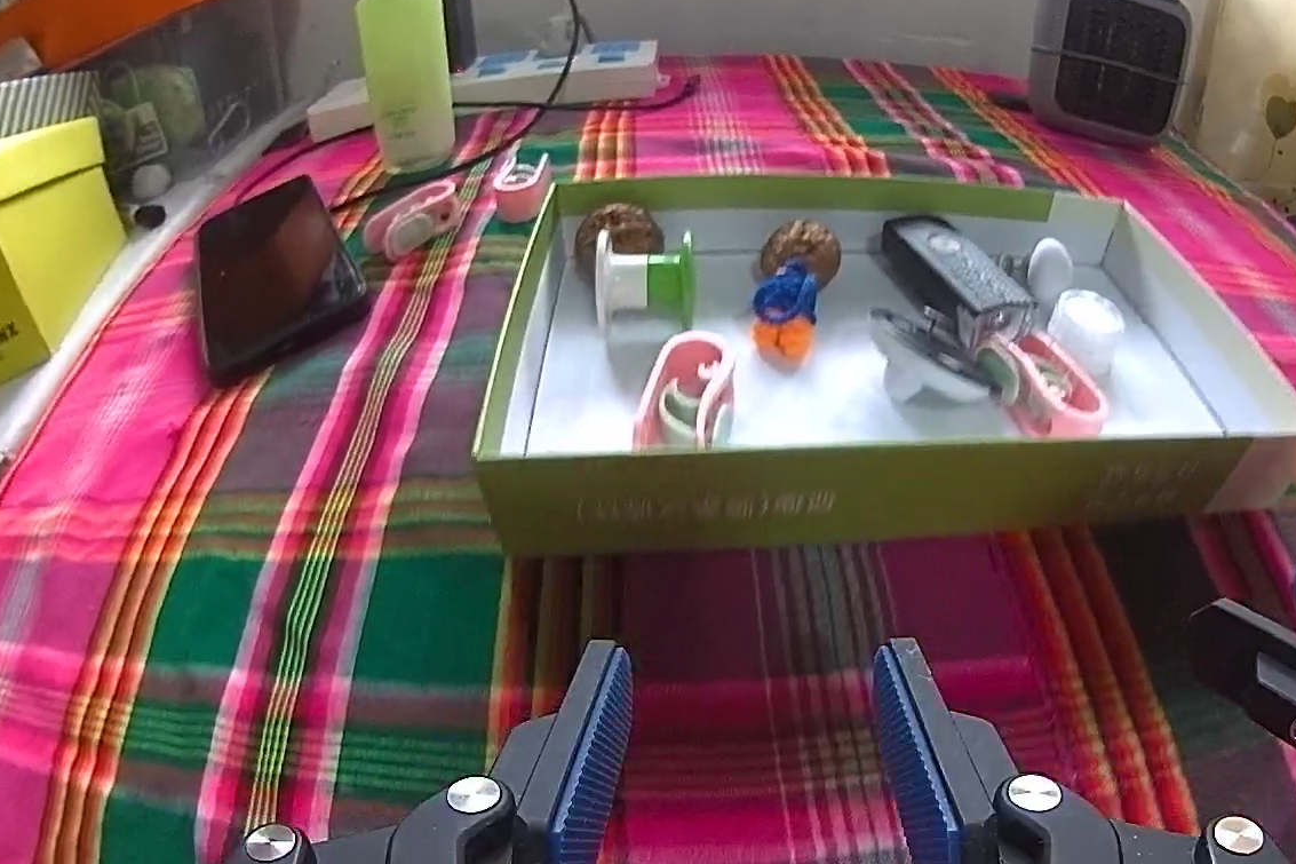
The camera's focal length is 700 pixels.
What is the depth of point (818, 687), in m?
0.152
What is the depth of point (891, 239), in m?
0.251
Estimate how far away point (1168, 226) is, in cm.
33.3
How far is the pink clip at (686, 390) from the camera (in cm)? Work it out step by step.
Physical size ≈ 2.4 cm
Opposite edges: (645, 390), (733, 390)
Size in the image = 733 - 645 = 88 px
Depth = focal length × physical size / size in the image = 700 × 2.4 / 88 = 19.1 cm
